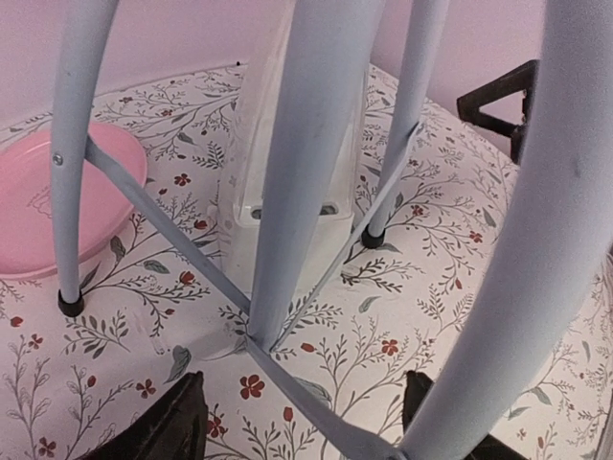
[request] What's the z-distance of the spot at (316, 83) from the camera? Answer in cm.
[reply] 6.6 cm
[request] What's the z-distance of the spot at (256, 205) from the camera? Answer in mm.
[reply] 191 mm
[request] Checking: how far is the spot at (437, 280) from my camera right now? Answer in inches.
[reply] 10.9 in
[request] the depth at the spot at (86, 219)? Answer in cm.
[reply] 24.0 cm
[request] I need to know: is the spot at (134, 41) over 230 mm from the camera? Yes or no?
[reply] Yes
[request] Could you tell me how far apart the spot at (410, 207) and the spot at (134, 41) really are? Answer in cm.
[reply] 44.4 cm
